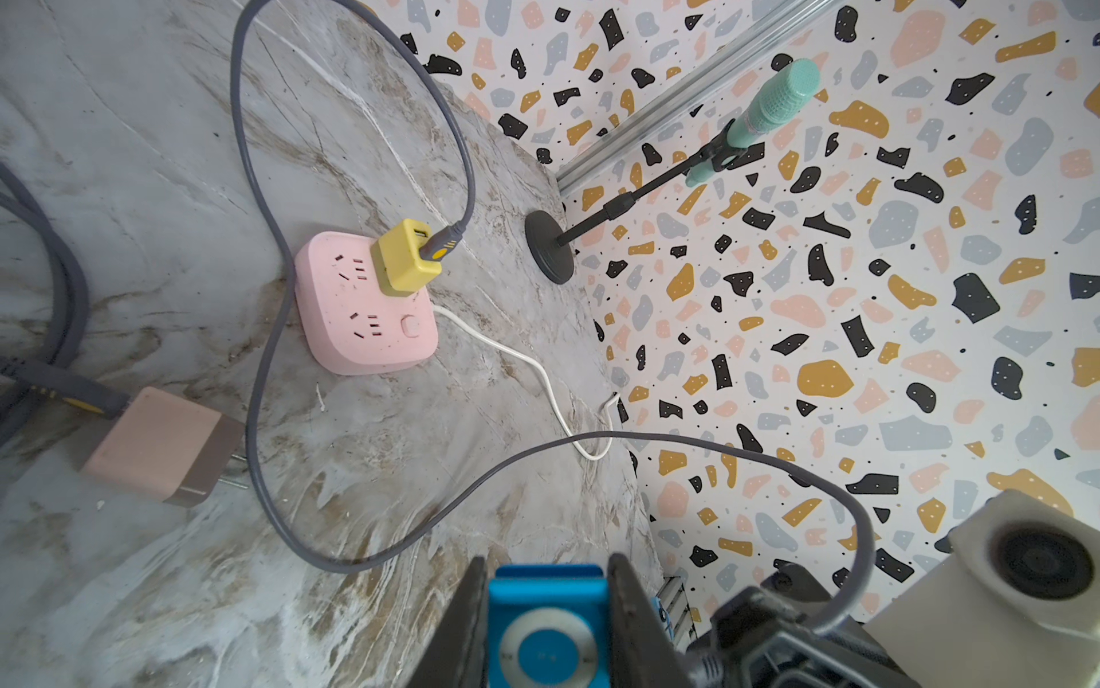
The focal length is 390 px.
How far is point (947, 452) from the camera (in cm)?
48.5
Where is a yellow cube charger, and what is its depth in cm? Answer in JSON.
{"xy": [407, 270], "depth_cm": 27.8}
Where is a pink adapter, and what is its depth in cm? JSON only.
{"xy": [368, 331], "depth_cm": 27.7}
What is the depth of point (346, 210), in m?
0.332
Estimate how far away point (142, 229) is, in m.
0.216
